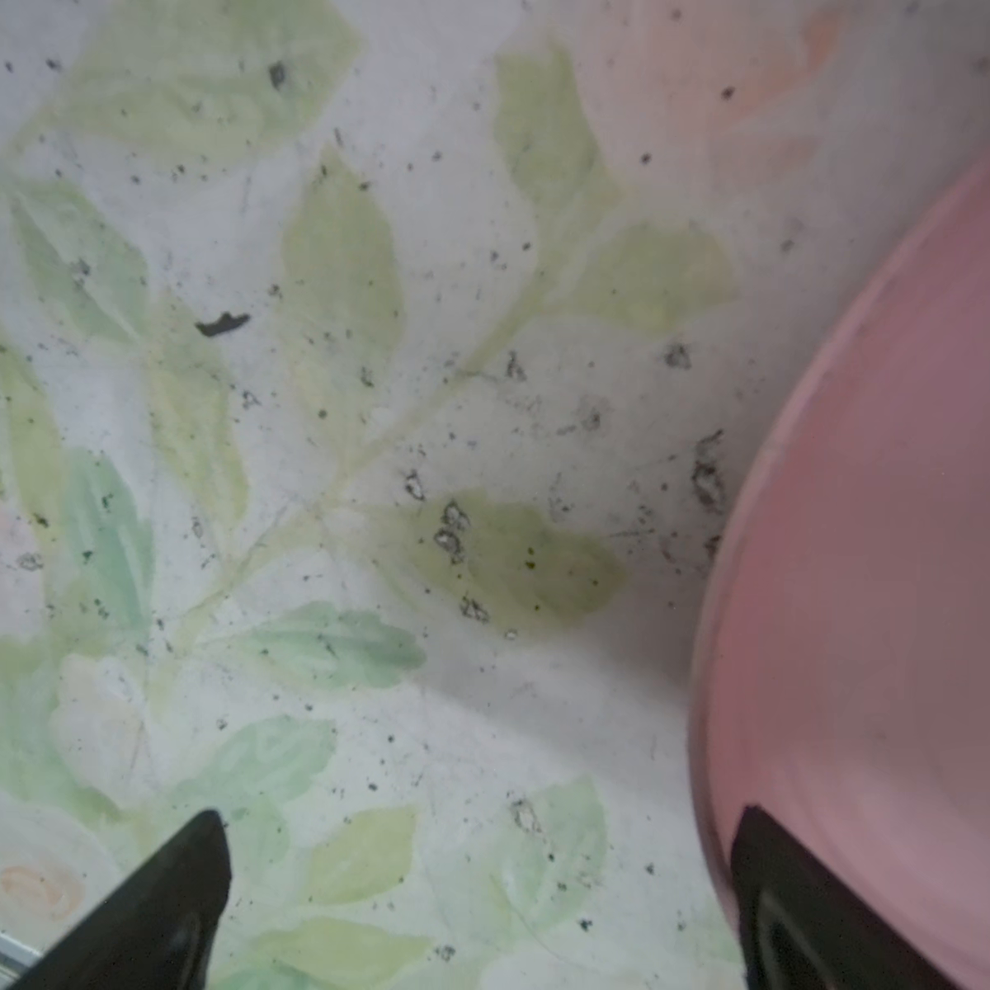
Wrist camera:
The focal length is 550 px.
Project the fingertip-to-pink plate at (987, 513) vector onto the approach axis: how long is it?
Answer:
0.021 m.
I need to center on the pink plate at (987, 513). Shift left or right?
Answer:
Right.
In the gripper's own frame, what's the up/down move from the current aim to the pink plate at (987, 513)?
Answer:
Up by 0.047 m.
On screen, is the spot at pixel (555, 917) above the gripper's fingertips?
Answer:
No.
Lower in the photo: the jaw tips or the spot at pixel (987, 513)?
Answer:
The jaw tips.
